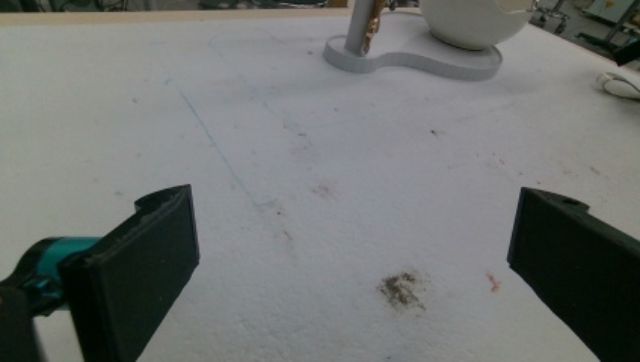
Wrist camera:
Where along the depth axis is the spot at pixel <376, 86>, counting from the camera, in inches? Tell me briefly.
The depth of the spot at pixel <376, 86> is 12.6 in.
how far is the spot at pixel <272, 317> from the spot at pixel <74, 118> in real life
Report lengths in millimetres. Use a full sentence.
Measured in 3D, the distance from the spot at pixel <74, 118> to the spot at pixel <272, 317> is 183 mm.
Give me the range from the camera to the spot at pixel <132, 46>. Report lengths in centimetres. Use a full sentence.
Measured from the camera, the spot at pixel <132, 46> is 28.7 cm away.
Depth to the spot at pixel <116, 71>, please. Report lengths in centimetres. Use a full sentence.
From the viewpoint of this photo, the spot at pixel <116, 71> is 25.6 cm away.
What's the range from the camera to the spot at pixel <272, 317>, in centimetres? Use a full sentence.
From where the picture was taken, the spot at pixel <272, 317> is about 14.4 cm away.
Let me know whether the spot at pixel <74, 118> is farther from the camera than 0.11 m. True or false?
True
